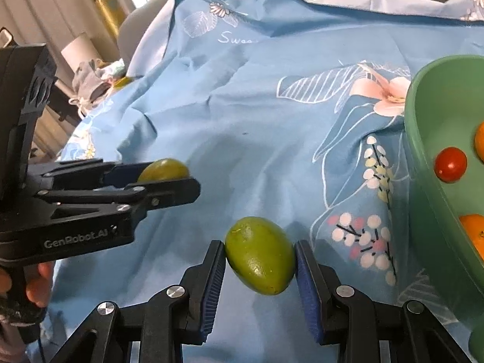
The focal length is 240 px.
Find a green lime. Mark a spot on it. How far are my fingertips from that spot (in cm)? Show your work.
Where the fingertips would meet: pixel (261, 250), depth ≈ 12.9 cm
Green lime: pixel (259, 252), depth ≈ 10.3 cm
Forward = object depth - fingertip depth = 10.3 - 12.9 = -2.6 cm
Right of the fingertips ≈ -0.1 cm
Down from the fingertips ≈ -0.7 cm
Distance = √(forward² + right² + down²) = √((-2.6)² + (-0.1)² + (-0.7)²) = 2.7 cm
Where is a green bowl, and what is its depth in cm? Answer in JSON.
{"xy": [454, 94], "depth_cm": 12.5}
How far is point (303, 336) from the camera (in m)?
0.112
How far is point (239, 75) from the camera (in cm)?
31.5
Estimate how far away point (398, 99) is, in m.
0.183
